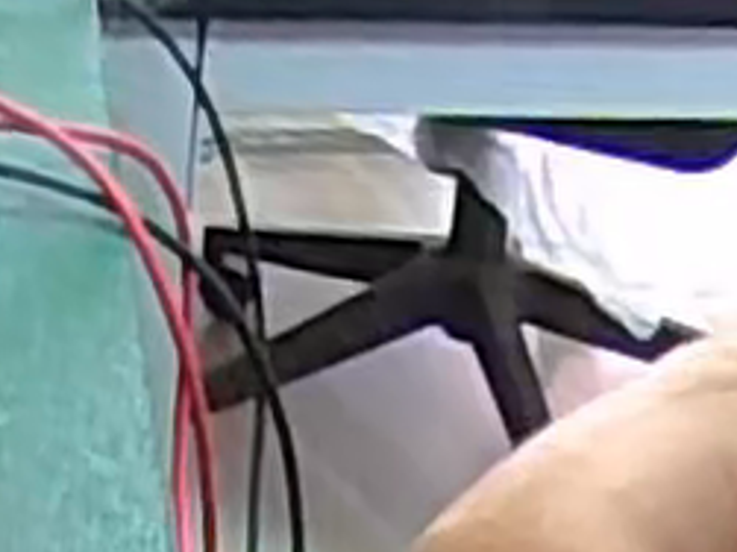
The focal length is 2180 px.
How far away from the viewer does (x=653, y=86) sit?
2.628ft

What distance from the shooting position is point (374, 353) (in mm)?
1859

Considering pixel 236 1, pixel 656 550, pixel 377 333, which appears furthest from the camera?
pixel 377 333

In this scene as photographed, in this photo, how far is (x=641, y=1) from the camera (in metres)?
0.75

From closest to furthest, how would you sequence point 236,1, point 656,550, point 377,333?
point 656,550, point 236,1, point 377,333

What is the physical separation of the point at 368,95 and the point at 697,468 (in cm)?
59.3

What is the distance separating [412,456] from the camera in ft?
6.27

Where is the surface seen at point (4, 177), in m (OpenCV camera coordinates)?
(-0.087, -0.023, 0.517)

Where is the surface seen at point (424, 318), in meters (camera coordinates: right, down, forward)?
(0.046, 0.035, 1.853)

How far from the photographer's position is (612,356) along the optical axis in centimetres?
201.5

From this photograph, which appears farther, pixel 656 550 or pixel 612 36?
pixel 612 36

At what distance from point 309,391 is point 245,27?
1151 mm

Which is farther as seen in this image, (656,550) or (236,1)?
(236,1)

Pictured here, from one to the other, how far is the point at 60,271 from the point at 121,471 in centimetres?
8.7

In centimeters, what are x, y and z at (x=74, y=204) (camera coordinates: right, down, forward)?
(-6.9, -1.7, 51.2)

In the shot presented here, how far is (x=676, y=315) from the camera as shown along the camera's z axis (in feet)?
6.30

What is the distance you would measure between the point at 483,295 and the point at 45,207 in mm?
1380

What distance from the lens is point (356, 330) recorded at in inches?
72.51

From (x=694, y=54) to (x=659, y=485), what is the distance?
610 millimetres

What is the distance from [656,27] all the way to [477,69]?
0.06 meters

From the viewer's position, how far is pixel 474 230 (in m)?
1.98

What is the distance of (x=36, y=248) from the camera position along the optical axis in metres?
0.50
